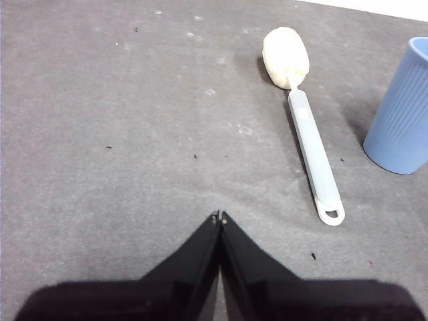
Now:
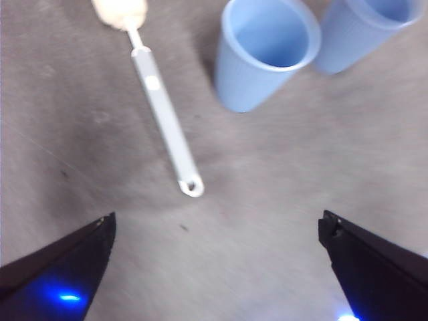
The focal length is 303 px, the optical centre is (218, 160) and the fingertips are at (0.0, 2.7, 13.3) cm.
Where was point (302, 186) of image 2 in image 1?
out of view
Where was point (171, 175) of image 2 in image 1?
[306, 197]
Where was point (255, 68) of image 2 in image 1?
out of view
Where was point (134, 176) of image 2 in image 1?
[264, 182]
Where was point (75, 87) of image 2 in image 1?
[228, 107]
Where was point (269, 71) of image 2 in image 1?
out of view
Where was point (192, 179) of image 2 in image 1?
[333, 205]
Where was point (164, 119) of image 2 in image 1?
[310, 142]
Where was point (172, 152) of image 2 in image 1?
[313, 172]
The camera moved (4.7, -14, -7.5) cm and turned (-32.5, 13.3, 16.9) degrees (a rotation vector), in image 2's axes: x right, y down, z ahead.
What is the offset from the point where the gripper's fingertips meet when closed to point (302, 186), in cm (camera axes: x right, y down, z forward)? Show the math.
In image 1: out of view, so can't triangulate
Depth by eye ≈ 33.5 cm
Right of the camera = (x - centre x) · depth / focal length = (302 - 218) · 33.5 / 303 = 9.3 cm
Down from the camera = (y - centre y) · depth / focal length = (186 - 160) · 33.5 / 303 = 2.9 cm
Offset = (right, down, depth) - fingertips = (9.3, 2.9, 33.5) - (0.0, 2.7, 13.3) = (9.3, 0.2, 20.2) cm
Would the fingertips close on that exact spot? no
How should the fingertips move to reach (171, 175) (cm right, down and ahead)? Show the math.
In image 1: (306, 197)
Lens distortion: small
Corrected for the turn = (306, 197) rotated by (32.5, -13.3, -16.9) degrees = (218, -1)
Parallax in y = -1 - 175 = -176 px
Pixels from centre = -1 - 160 = -161 px
Depth = (focal length · move down - pixels from centre · move ahead) / parallax = (303 · (-14) - (-161) · (-7.5)) / (-176) = (-4242 - 1207.5) / (-176) = -5449.5 / (-176) = 31.0 cm
Right of the camera = (x - centre x) · depth / focal length = (171 - 218) · 31.0 / 303 = -4.8 cm
Down from the camera = (y - centre y) · depth / focal length = (175 - 160) · 31.0 / 303 = 1.5 cm
Offset = (right, down, depth) - fingertips = (-4.8, 1.5, 31.0) - (0.0, 2.7, 13.3) = (-4.8, -1.2, 17.7) cm
Would the fingertips close on that exact spot? no
